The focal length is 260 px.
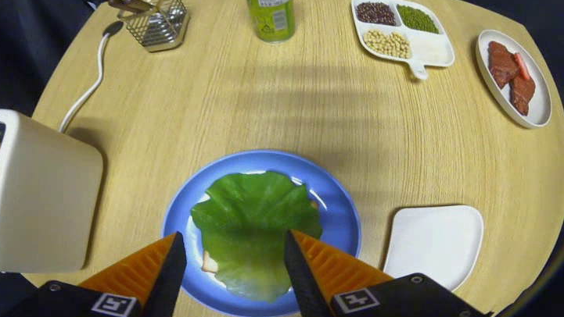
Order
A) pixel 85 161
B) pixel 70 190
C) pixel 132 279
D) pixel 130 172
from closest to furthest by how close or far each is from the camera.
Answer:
pixel 132 279 → pixel 70 190 → pixel 85 161 → pixel 130 172

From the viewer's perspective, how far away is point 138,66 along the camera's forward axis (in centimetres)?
35.8

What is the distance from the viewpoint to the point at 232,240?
247 mm

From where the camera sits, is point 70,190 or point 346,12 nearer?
point 70,190

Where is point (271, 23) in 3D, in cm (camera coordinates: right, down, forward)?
(-0.6, -20.4, 29.9)

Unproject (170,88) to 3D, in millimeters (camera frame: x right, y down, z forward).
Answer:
(-162, -117, 337)

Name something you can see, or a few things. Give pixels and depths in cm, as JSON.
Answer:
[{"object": "white tray", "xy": [434, 240], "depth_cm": 24.8}, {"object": "toaster", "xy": [41, 192], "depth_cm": 18.7}, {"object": "blue plate", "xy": [335, 208], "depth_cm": 25.3}, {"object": "leafy greens", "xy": [252, 216], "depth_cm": 25.4}]

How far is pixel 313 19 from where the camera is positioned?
0.357 meters

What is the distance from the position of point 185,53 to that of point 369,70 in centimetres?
28.4

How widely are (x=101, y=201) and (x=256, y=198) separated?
0.747 feet

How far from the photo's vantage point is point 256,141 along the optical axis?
0.994ft

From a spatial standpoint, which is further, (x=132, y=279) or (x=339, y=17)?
(x=339, y=17)

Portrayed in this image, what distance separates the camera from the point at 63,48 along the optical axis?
0.592m

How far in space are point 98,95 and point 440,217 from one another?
1.811 feet

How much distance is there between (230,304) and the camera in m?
0.231

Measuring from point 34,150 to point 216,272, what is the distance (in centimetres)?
24.7

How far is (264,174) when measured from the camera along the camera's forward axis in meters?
0.269

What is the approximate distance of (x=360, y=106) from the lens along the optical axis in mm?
307
